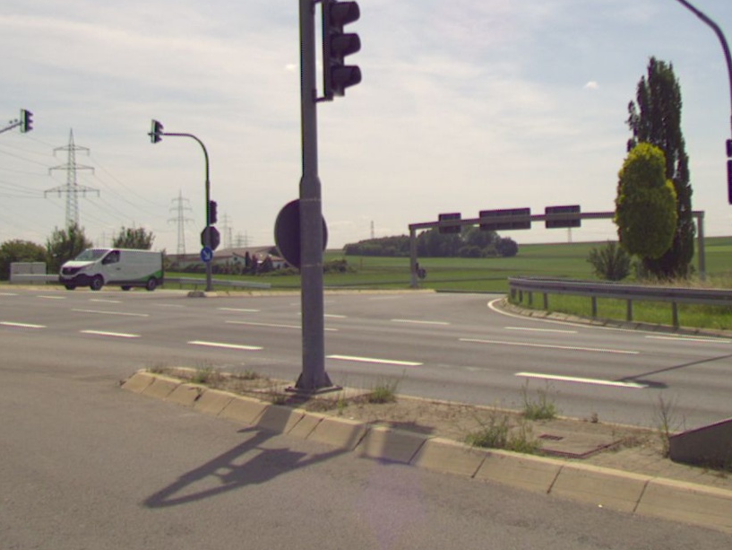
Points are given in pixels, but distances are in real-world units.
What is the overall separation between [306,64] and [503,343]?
8867 mm

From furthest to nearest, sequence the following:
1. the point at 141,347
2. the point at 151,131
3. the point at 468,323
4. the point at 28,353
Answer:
the point at 151,131, the point at 468,323, the point at 141,347, the point at 28,353

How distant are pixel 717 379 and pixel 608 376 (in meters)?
1.21

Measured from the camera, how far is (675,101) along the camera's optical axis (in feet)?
142

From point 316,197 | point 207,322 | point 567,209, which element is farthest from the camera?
point 567,209

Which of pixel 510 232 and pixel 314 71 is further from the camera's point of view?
pixel 510 232

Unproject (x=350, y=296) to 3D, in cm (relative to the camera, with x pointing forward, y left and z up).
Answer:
(3975, 69, -89)

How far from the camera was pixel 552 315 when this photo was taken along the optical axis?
22825 millimetres

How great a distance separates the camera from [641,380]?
10461 mm

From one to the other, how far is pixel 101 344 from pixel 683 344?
1000 cm

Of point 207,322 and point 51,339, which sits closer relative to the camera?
point 51,339

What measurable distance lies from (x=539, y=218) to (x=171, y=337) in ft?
198

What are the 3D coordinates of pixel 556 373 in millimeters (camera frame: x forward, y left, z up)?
(11098, -2319, -1154)

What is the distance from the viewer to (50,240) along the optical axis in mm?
72172

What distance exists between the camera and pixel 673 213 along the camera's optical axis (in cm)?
3430

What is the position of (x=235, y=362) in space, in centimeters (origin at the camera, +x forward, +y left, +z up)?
(1211, 178, -114)

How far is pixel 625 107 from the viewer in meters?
44.0

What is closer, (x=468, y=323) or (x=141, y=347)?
(x=141, y=347)

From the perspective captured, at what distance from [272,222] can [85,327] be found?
11.8 meters

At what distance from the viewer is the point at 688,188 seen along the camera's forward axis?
43341 mm

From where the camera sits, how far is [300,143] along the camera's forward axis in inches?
299

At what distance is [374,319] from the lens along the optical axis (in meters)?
22.3

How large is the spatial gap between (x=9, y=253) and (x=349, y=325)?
64.8 metres
